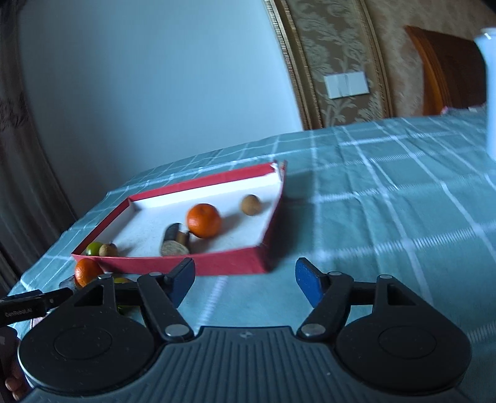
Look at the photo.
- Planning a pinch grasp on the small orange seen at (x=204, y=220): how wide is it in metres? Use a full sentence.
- In reality, the small orange seen at (x=204, y=220) is 0.04 metres wide.
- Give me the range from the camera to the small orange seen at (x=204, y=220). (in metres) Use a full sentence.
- The depth of the small orange seen at (x=204, y=220) is 0.27 metres.
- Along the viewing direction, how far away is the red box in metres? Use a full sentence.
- The estimated depth of the red box from the camera is 0.19 metres.
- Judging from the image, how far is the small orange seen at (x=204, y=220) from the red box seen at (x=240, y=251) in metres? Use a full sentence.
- The small orange seen at (x=204, y=220) and the red box seen at (x=240, y=251) are 0.09 metres apart.
